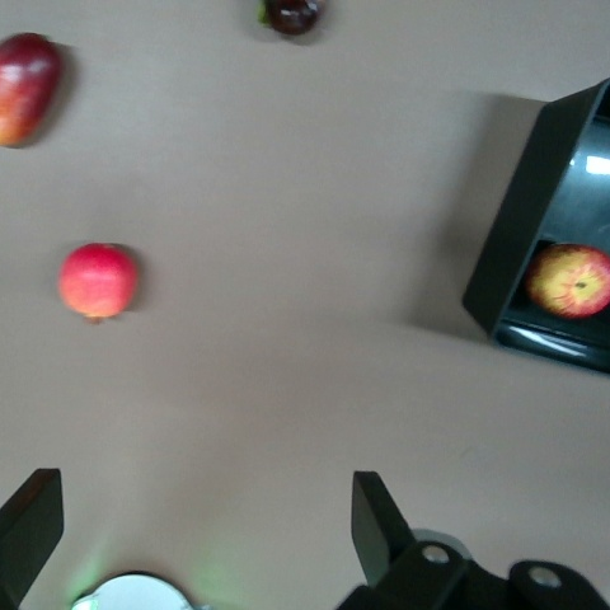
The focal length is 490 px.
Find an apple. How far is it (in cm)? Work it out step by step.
Pixel: (573, 281)
Edges: (561, 315), (584, 245)
Span in pixels = √((584 − 561)² + (315 − 245)²) = 74 px
Real span ≈ 7.0 cm
Distance from the camera = focal length × real span ÷ span in pixels = 490 × 7.0 ÷ 74 = 46.4 cm
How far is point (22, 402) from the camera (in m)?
0.619
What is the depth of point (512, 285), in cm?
44.1
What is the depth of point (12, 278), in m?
0.570
